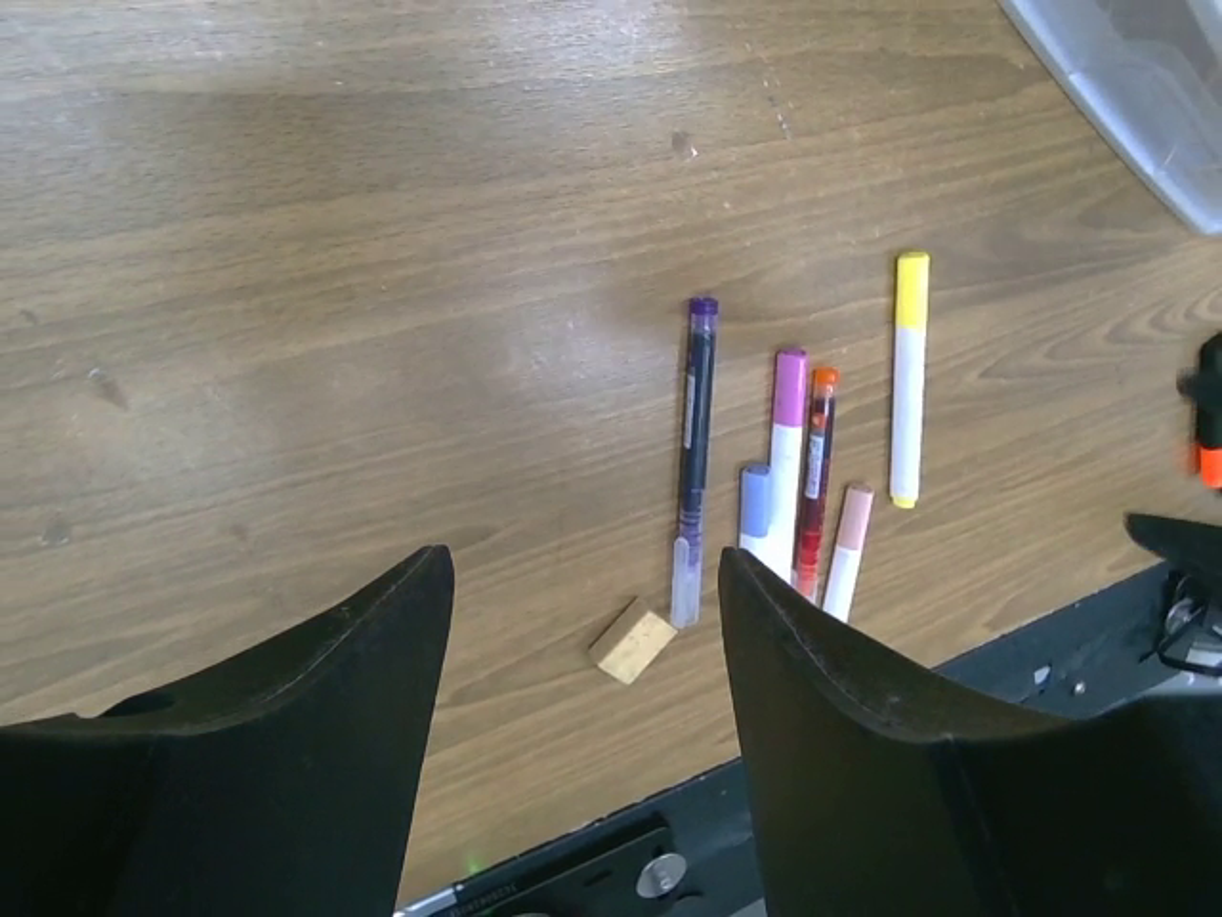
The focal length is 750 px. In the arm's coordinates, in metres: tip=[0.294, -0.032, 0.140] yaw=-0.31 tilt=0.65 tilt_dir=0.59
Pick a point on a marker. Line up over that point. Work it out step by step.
Marker: at (913, 262)
Spot straight below the gripper: (440, 401)
Error right in the image ≈ 0.197 m
Error up in the image ≈ 0.036 m
Image right, in the arm's axes = (cos(yaw), sin(yaw)) = (cos(-0.31), sin(-0.31)) = (0.952, -0.305)
Image up, in the arm's axes = (-sin(yaw), cos(yaw)) = (0.305, 0.952)
Move = error right × image right + error up × image up = 0.197 × (0.952, -0.305) + 0.036 × (0.305, 0.952) = (0.199, -0.026) m
Target = tip + move = (0.294, -0.032) + (0.199, -0.026) = (0.493, -0.058) m
Distance to move = √(0.199² + (-0.026)²) = 0.201 m
Already lined up (within 0.02 m)? 0.201 ≥ 0.02, so no
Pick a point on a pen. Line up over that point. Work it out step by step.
Pen: at (701, 310)
Spot straight below the gripper: (440, 401)
Error right in the image ≈ 0.096 m
Error up in the image ≈ 0.024 m
Image right, in the arm's axes = (cos(yaw), sin(yaw)) = (cos(-0.31), sin(-0.31)) = (0.952, -0.305)
Image up, in the arm's axes = (-sin(yaw), cos(yaw)) = (0.305, 0.952)
Move = error right × image right + error up × image up = 0.096 × (0.952, -0.305) + 0.024 × (0.305, 0.952) = (0.099, -0.006) m
Target = tip + move = (0.294, -0.032) + (0.099, -0.006) = (0.393, -0.038) m
Distance to move = √(0.099² + (-0.006)²) = 0.099 m
Already lined up (within 0.02 m)? 0.099 ≥ 0.02, so no
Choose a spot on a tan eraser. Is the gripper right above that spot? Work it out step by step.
Tan eraser: at (638, 635)
Spot straight below the gripper: (440, 401)
Error right in the image ≈ 0.072 m
Error up in the image ≈ -0.111 m
Image right, in the arm's axes = (cos(yaw), sin(yaw)) = (cos(-0.31), sin(-0.31)) = (0.952, -0.305)
Image up, in the arm's axes = (-sin(yaw), cos(yaw)) = (0.305, 0.952)
Move = error right × image right + error up × image up = 0.072 × (0.952, -0.305) + (-0.111) × (0.305, 0.952) = (0.035, -0.128) m
Target = tip + move = (0.294, -0.032) + (0.035, -0.128) = (0.329, -0.160) m
Distance to move = √(0.035² + (-0.128)²) = 0.133 m
Lined up (within 0.02 m)? 0.133 ≥ 0.02, so no
